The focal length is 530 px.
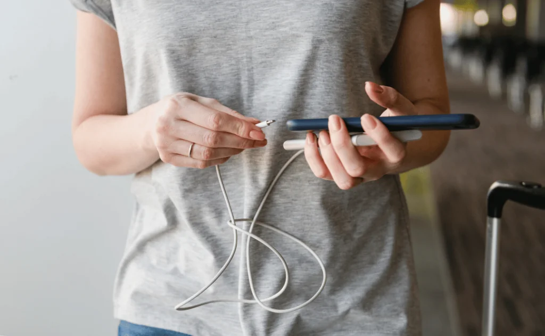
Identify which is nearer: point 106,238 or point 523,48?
point 106,238

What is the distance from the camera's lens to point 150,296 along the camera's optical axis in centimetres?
74

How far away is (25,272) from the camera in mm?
877

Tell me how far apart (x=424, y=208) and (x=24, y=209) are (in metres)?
3.59

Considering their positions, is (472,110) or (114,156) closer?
(114,156)

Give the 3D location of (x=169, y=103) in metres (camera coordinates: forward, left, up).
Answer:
(0.60, 0.12, 0.07)

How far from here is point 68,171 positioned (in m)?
0.95

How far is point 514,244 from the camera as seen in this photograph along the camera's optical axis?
3.32m

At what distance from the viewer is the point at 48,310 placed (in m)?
0.91

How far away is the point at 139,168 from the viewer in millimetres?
751

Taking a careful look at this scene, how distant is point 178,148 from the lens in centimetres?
61

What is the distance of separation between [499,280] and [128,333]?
8.68ft

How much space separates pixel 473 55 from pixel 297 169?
44.0 feet

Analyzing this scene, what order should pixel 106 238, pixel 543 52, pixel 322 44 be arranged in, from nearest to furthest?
1. pixel 322 44
2. pixel 106 238
3. pixel 543 52

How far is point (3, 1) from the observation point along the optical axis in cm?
83

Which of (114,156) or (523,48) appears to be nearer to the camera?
(114,156)

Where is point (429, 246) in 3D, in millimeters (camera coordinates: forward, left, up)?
(3375, -1004, -505)

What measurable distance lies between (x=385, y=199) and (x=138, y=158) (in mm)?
351

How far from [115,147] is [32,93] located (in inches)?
9.9

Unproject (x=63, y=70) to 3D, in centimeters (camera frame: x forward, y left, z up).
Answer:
(93, 37, 17)

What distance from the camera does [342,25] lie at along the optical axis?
674 mm

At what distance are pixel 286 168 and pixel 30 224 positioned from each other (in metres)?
0.47

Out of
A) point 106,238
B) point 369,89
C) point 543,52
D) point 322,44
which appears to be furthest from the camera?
point 543,52
